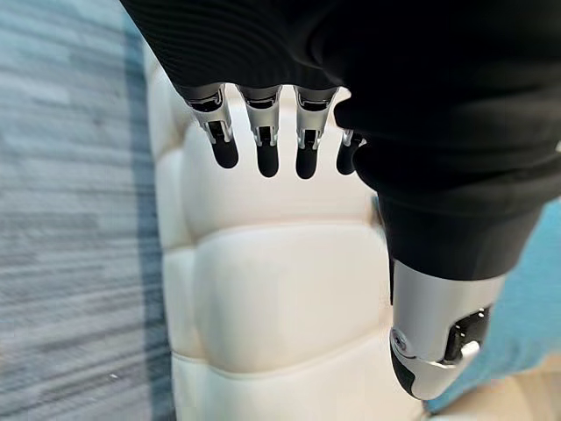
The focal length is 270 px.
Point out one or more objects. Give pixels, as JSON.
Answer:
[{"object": "cream sofa", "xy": [280, 290]}, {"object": "blue cushion", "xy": [521, 324]}]

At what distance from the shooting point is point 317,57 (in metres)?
0.062

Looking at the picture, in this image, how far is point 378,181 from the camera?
0.206 feet

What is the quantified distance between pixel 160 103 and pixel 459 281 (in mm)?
660

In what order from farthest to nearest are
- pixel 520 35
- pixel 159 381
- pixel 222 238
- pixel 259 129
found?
pixel 159 381, pixel 222 238, pixel 259 129, pixel 520 35

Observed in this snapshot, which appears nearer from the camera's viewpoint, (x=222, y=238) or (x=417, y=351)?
(x=417, y=351)

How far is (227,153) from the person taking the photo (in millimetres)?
169

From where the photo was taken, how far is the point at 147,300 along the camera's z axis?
0.579 m

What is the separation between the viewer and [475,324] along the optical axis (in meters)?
0.069

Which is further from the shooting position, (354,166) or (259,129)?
(259,129)

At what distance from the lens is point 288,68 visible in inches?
3.07

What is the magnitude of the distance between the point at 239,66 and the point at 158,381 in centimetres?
64.3

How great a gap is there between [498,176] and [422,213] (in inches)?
0.57

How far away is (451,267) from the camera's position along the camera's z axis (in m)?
0.062

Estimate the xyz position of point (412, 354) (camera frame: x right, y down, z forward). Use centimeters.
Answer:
(3.7, 3.8, 8.0)

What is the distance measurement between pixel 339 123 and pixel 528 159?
39 millimetres

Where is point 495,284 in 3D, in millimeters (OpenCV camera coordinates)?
(49, 14, 64)

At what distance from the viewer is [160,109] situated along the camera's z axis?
0.581 meters
